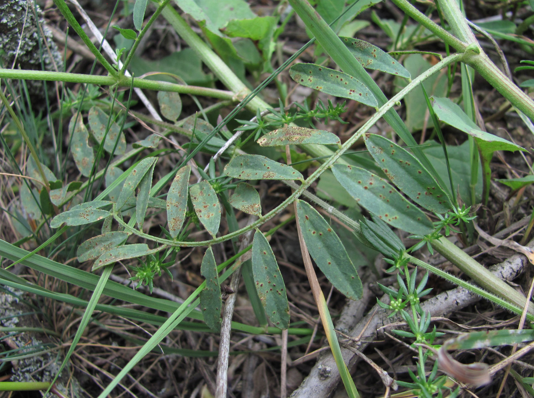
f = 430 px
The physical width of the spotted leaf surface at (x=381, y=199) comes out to 0.008 metres.
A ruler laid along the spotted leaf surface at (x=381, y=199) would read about 0.028 metres.
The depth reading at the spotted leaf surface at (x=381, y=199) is 0.101 metres.
